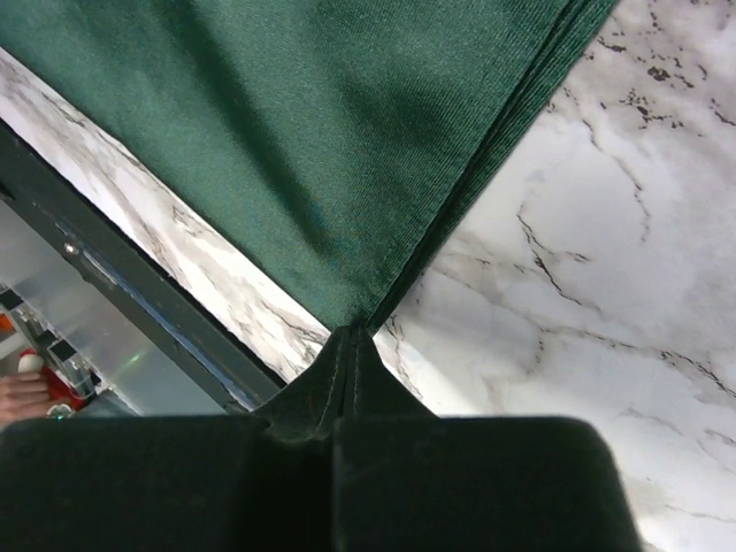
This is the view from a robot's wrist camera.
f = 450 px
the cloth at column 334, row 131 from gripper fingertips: 6.5 cm
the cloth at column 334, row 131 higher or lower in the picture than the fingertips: higher
